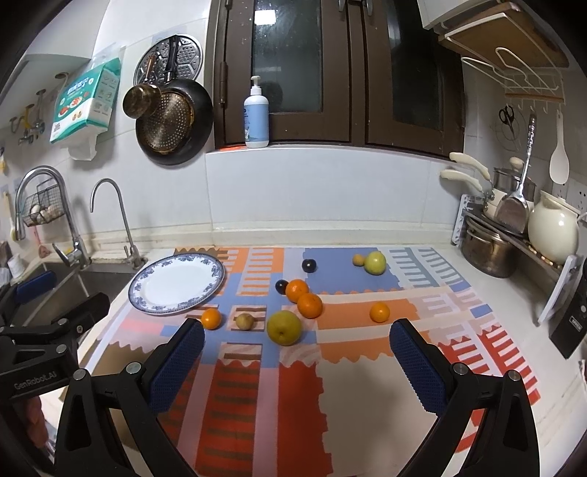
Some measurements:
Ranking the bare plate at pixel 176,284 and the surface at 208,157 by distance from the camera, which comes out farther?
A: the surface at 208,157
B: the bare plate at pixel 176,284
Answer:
A
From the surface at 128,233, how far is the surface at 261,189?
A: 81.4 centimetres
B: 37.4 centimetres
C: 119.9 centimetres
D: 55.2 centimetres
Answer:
B
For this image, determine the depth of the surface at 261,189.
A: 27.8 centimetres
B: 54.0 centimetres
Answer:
B
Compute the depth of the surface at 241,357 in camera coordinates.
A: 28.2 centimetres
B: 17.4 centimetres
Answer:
A
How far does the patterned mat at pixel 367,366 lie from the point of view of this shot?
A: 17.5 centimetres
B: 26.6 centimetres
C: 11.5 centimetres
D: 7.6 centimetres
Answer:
B
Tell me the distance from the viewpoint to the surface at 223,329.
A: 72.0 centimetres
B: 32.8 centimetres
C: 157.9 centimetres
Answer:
B
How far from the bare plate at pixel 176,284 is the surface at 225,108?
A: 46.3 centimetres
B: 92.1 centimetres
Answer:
A
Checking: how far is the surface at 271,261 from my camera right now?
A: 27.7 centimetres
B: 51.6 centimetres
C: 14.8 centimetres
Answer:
B
